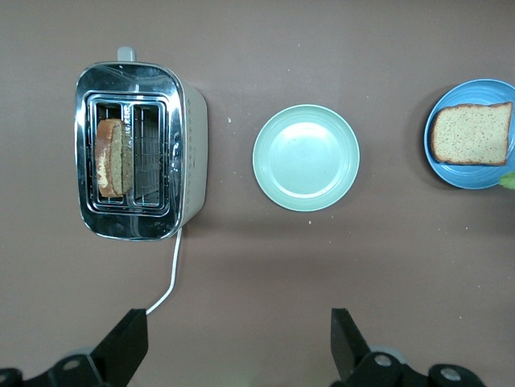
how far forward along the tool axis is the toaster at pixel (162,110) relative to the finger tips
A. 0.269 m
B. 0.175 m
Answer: A. 0.269 m
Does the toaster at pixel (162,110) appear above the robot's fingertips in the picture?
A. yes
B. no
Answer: A. yes
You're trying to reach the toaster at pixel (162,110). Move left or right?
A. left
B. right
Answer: A. left
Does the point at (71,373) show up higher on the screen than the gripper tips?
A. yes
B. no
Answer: B. no
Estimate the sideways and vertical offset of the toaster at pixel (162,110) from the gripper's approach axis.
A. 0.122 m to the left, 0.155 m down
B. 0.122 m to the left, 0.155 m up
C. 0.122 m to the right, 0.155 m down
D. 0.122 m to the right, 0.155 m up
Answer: B. 0.122 m to the left, 0.155 m up
